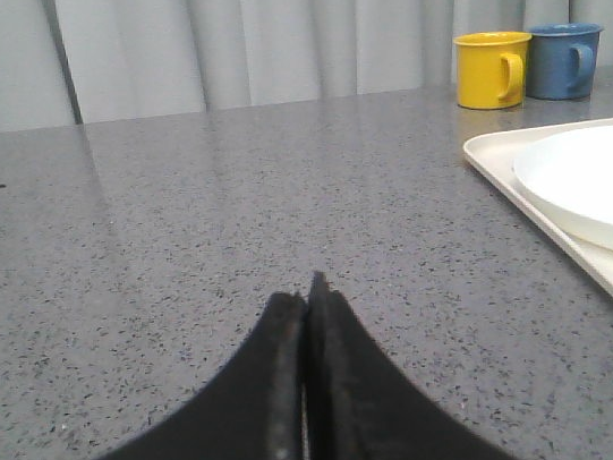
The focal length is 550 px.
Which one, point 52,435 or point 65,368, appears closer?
point 52,435

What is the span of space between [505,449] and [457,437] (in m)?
0.143

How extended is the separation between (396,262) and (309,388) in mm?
217

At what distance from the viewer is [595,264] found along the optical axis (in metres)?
0.270

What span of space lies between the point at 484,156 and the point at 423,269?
18.7 cm

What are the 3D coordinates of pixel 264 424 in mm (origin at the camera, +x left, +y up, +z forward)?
(5, -24, 70)

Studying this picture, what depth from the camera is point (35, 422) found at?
0.227m

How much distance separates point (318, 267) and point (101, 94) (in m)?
0.484

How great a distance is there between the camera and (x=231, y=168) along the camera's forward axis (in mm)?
492

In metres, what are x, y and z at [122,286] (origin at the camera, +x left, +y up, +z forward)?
(0.104, -0.032, 0.319)

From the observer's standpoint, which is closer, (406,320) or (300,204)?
(406,320)

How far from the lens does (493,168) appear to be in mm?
427

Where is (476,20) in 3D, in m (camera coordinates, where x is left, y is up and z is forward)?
(-0.209, 0.257, 0.677)

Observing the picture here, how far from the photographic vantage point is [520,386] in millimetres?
219

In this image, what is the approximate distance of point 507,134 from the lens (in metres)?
0.462

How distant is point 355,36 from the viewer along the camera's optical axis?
2.263 ft

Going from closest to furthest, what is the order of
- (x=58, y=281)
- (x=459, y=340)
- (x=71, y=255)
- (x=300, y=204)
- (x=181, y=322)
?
(x=459, y=340) → (x=181, y=322) → (x=58, y=281) → (x=71, y=255) → (x=300, y=204)

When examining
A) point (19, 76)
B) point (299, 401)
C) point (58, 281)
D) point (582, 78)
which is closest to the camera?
point (299, 401)

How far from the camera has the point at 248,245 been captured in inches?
13.84

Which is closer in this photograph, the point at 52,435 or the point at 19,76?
the point at 52,435

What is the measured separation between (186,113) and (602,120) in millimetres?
466

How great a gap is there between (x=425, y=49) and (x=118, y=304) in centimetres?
55.2

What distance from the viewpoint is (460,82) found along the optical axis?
59.9cm
